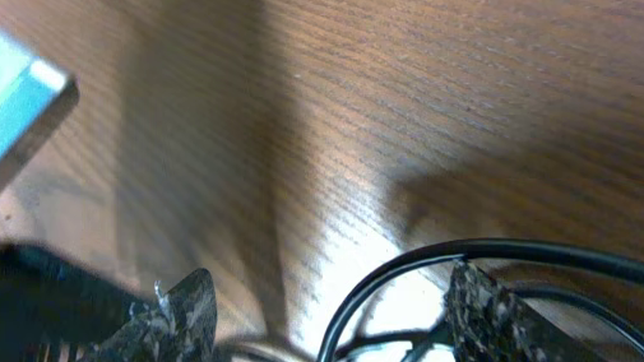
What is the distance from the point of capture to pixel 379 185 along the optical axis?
0.442ft

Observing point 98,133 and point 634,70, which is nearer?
point 634,70

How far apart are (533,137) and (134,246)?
0.586 feet

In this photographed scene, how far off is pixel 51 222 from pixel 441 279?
0.227 meters

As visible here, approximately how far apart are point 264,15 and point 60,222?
6.85 inches

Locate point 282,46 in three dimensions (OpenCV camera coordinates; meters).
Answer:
(-0.015, -0.051, 0.154)

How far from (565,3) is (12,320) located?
166 millimetres

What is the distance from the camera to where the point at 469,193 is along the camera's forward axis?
0.120 metres

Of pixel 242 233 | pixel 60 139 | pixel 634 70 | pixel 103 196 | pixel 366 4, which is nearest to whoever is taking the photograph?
pixel 634 70

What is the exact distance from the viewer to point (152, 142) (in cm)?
19.4

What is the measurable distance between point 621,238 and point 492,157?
0.119 feet

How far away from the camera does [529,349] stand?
0.227 ft

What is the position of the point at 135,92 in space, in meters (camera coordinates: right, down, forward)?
(-0.091, -0.044, 0.200)

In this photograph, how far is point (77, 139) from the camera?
8.96 inches

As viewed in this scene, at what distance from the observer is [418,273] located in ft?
0.421

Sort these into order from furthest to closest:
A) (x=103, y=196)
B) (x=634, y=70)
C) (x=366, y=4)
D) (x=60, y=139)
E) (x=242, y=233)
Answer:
(x=60, y=139)
(x=103, y=196)
(x=242, y=233)
(x=366, y=4)
(x=634, y=70)

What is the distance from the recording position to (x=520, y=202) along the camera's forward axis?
0.371ft

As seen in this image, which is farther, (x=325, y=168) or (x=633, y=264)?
(x=325, y=168)

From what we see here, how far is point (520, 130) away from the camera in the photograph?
0.370 feet

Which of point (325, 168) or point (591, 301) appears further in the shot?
point (325, 168)

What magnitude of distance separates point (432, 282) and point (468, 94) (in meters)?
0.057

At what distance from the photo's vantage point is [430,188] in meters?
0.126

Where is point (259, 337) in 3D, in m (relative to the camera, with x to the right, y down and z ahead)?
(-0.024, 0.060, 0.161)
